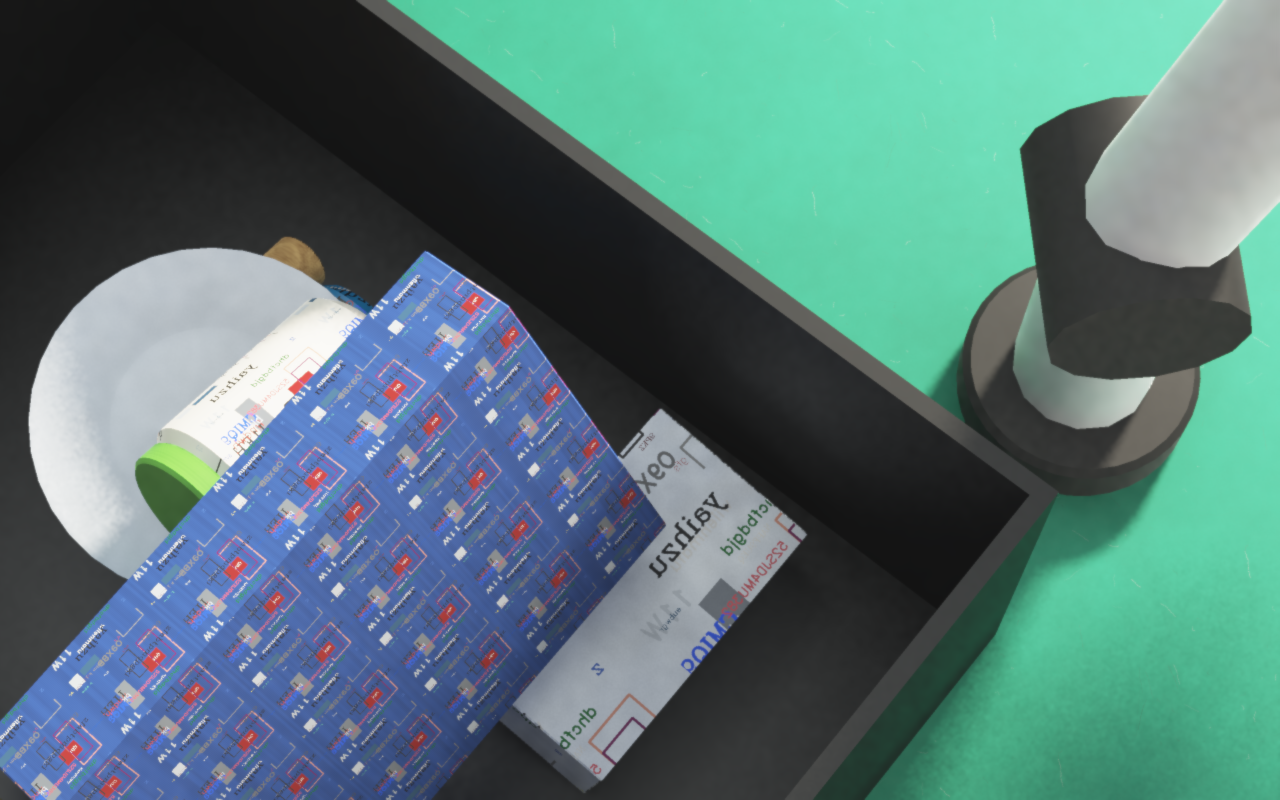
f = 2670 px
the spot at (418, 654) distance from viewpoint (meters) = 1.21
straight-line distance the box seen at (655, 606) to the spot at (831, 453) (meters) = 0.12
the spot at (1007, 417) camera distance (meters) = 1.41
camera range to the box seen at (655, 606) (meters) = 1.33
the spot at (831, 453) observed depth (meters) = 1.33
